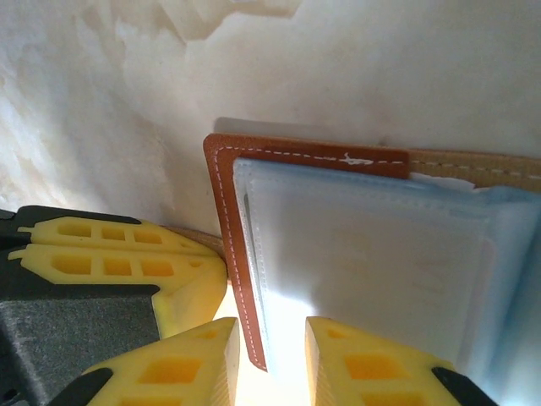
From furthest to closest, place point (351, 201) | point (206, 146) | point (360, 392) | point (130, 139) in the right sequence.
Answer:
point (130, 139) > point (206, 146) > point (351, 201) > point (360, 392)

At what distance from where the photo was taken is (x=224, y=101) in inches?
3.67

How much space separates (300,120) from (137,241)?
7.6 cm

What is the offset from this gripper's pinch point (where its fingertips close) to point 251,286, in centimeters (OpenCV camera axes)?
(-0.7, -0.7, 2.3)

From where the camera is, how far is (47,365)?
82mm

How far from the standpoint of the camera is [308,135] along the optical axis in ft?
0.274

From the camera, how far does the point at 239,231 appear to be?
10.7cm

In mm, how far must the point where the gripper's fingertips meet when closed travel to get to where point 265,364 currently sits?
55

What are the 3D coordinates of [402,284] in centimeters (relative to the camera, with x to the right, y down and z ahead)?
(3.2, 1.9, 8.0)

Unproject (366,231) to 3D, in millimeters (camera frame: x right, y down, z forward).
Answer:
(23, 6, 79)

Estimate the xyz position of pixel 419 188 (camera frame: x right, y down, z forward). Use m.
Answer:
(0.031, -0.004, 0.070)

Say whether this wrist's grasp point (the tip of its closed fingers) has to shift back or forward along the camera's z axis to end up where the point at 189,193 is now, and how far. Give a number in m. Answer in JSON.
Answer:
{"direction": "forward", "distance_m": 0.028}

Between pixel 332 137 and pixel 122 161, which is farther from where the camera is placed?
pixel 122 161

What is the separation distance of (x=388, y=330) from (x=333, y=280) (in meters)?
0.019

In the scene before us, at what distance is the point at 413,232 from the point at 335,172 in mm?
22

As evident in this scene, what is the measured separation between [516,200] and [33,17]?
0.544ft

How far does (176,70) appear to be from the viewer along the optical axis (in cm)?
9.8

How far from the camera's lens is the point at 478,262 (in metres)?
0.067

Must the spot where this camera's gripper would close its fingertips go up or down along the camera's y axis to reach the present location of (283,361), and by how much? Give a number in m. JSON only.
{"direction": "down", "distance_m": 0.024}

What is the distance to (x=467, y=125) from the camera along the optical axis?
0.208ft

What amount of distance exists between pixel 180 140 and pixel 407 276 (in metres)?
0.080

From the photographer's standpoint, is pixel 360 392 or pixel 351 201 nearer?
pixel 360 392

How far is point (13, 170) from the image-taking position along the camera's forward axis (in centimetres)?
21.5

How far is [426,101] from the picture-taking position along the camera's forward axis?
6.5 centimetres

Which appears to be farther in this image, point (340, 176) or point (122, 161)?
point (122, 161)

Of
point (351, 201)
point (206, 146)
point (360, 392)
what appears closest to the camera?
point (360, 392)

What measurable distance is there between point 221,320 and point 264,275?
0.025m
